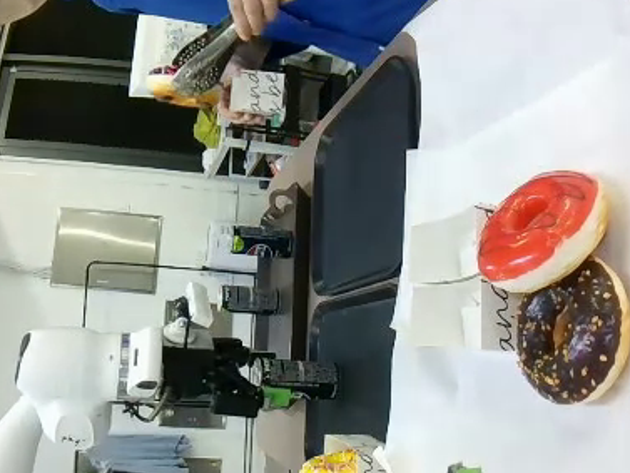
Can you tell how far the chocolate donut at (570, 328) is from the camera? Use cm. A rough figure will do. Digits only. 34
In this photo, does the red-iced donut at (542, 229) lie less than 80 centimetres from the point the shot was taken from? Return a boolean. true
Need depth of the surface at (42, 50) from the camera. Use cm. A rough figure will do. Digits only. 453
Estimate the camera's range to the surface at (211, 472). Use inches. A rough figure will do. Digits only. 171
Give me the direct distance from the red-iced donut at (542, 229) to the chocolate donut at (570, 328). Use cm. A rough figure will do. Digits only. 6
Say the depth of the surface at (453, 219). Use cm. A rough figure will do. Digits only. 48
